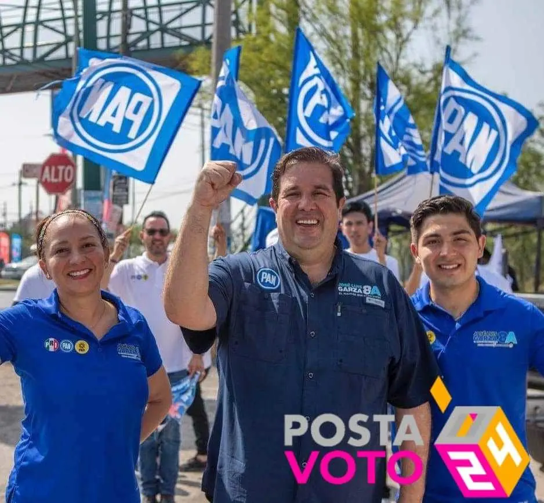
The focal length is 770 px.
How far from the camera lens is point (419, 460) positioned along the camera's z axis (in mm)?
2766

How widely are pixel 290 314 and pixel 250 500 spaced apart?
620 millimetres

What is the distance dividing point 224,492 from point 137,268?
344 centimetres

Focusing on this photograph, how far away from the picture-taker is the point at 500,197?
581 inches

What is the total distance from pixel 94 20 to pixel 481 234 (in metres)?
20.9

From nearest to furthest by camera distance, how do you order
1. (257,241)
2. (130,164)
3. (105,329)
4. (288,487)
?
(288,487) → (105,329) → (130,164) → (257,241)

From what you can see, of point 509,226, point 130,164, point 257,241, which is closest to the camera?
point 130,164

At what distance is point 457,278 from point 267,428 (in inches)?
41.3

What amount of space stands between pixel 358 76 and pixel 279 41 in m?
2.56

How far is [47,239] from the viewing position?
123 inches

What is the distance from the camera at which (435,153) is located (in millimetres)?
7051

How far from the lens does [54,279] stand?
10.1ft

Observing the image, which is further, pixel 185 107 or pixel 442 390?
pixel 185 107

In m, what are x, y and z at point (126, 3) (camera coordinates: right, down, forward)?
(-4.03, -6.84, 21.19)

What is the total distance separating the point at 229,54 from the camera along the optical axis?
7438 millimetres

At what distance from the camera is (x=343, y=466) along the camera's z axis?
2590 mm

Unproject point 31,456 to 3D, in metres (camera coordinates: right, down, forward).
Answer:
(-0.88, 0.74, 2.79)

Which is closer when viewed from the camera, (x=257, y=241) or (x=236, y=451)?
(x=236, y=451)

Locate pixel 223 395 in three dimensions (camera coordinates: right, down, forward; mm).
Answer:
(-169, 502, 2684)

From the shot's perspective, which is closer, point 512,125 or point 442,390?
point 442,390

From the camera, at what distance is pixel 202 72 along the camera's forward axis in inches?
907

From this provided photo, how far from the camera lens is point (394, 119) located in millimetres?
7895

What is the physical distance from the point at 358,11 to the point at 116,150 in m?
17.6
